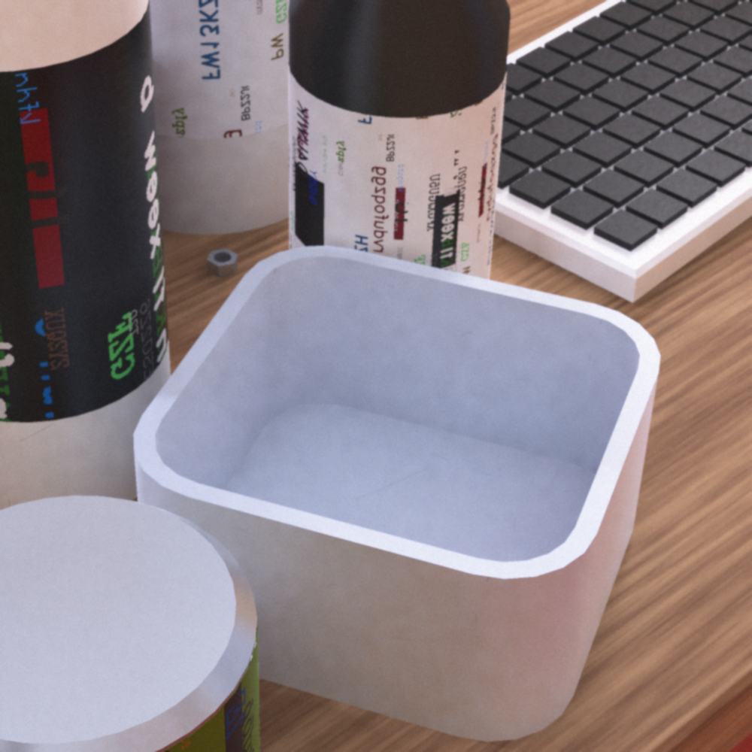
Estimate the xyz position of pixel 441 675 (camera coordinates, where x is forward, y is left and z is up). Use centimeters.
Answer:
(45.2, -1.7, -7.6)

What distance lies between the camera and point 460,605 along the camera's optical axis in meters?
0.43

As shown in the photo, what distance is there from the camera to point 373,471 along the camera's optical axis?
54.0 centimetres

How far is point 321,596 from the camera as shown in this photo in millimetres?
450

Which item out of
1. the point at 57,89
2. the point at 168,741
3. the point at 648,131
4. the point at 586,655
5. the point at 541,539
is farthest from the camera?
the point at 648,131

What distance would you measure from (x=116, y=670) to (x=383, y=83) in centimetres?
21.9

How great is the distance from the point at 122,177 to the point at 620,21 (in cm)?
34.0

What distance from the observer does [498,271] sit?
0.63 m

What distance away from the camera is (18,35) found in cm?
42.4

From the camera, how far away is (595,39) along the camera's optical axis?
0.73 meters

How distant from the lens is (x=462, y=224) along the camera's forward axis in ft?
1.75

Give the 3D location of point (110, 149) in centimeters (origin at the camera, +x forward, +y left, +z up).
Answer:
(45.7, 6.8, 5.8)

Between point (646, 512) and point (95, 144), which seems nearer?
point (95, 144)

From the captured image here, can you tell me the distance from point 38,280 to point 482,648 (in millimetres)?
150

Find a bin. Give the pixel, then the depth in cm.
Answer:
[417,457], 54.5 cm

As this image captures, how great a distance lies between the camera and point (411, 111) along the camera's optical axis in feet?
1.65

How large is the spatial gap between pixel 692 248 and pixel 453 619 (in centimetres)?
23.9

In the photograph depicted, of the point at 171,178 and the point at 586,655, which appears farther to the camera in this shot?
the point at 171,178
